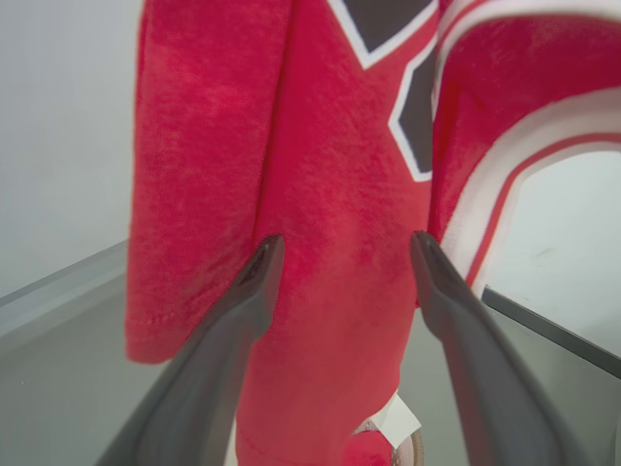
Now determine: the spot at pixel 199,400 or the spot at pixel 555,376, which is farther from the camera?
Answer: The spot at pixel 555,376.
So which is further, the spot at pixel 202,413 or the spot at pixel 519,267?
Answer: That would be the spot at pixel 519,267.
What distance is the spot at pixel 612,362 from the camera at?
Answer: About 600 millimeters from the camera.
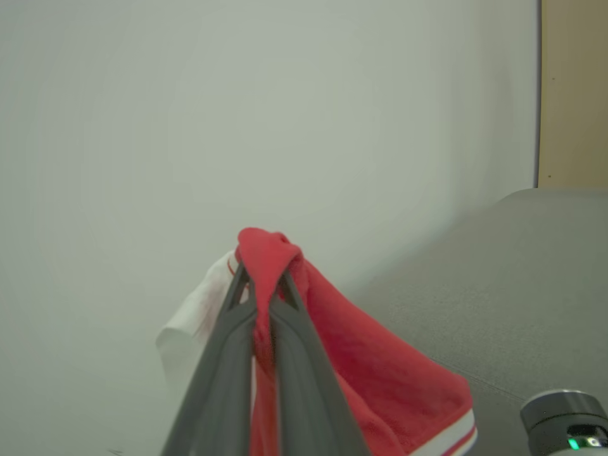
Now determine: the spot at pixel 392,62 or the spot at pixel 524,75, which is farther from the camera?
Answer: The spot at pixel 524,75.
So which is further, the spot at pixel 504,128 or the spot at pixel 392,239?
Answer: That would be the spot at pixel 504,128.
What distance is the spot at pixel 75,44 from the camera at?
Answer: About 489 millimeters from the camera.
